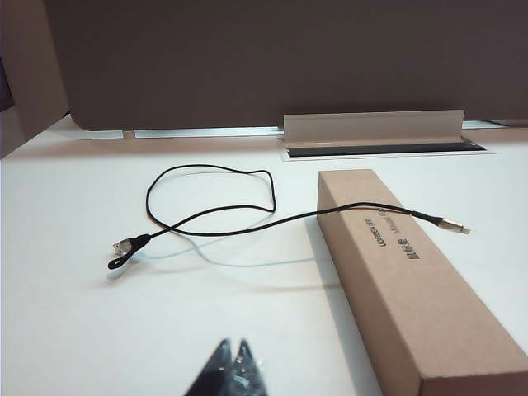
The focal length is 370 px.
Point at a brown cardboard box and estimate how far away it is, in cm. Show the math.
Pixel: (405, 281)
Endpoints: (359, 329), (470, 287)
Span in pixels = √((470 − 359)² + (329 − 287)²) = 119 px
True span ≈ 9.0 cm
Distance from the camera = focal length × true span / span in pixels = 370 × 9.0 / 119 = 28.0 cm
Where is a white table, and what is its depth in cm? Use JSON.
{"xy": [82, 313], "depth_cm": 33.5}
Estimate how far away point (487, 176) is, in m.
0.594
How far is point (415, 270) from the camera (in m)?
0.279
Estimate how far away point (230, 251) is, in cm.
41.7
